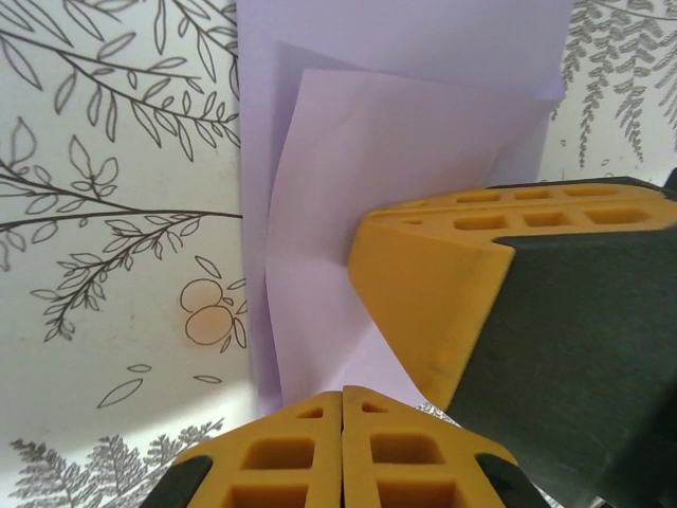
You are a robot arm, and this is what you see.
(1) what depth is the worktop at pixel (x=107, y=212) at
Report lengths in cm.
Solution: 7.2 centimetres.
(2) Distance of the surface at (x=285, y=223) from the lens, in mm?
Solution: 92 millimetres.
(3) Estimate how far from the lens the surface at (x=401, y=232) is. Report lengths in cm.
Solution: 8.4 centimetres.
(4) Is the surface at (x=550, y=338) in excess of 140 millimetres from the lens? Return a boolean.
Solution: False
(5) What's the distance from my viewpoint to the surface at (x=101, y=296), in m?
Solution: 0.077 metres.
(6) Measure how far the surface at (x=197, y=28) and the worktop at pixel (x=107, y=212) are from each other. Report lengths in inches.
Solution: 1.4 inches.
